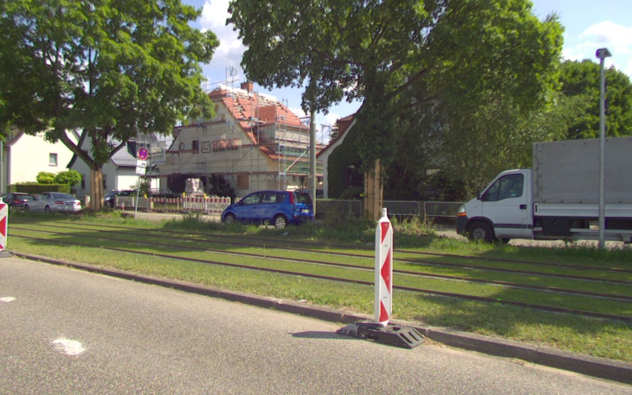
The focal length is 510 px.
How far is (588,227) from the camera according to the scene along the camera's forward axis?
1470 cm

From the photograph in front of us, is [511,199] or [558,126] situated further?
[558,126]

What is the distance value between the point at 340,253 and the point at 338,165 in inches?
848

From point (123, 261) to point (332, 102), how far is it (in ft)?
44.8

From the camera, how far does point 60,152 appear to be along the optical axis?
201 ft

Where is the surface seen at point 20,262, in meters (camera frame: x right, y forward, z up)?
(-6.09, 9.85, -1.32)

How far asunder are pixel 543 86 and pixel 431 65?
3.25 metres

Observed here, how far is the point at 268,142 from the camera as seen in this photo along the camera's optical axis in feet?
127

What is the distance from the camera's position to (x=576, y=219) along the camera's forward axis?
44.8 feet

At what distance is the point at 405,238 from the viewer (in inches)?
590

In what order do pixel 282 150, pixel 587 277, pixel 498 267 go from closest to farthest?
pixel 587 277 → pixel 498 267 → pixel 282 150

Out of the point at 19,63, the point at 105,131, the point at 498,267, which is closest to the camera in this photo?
the point at 498,267

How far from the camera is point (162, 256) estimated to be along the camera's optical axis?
11.1m

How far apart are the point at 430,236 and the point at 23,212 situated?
27092mm

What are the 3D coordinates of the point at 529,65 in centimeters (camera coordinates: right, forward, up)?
(568, 1424, 346)

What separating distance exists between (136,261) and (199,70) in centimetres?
1939

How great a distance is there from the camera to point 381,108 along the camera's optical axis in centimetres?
1686

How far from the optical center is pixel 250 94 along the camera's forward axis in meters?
44.3

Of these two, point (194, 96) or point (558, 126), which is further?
point (194, 96)

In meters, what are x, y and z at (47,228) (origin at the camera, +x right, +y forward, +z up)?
(-11.12, 19.91, -1.28)

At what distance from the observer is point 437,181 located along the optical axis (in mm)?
24829

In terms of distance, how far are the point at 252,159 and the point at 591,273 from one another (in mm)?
29599

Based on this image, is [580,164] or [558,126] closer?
[580,164]
